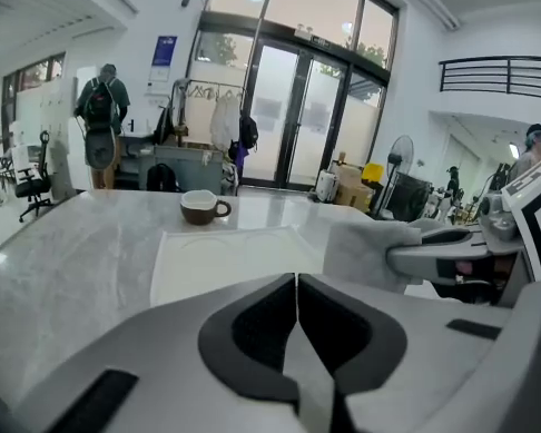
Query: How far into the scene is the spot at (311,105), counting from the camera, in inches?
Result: 94.2 inches
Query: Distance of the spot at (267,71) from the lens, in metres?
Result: 2.069 metres
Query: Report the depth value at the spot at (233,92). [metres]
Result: 1.970 metres
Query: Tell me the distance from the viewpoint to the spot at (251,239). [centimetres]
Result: 31.5 centimetres
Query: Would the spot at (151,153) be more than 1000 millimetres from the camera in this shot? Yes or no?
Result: yes
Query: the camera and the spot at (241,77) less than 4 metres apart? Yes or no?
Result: yes
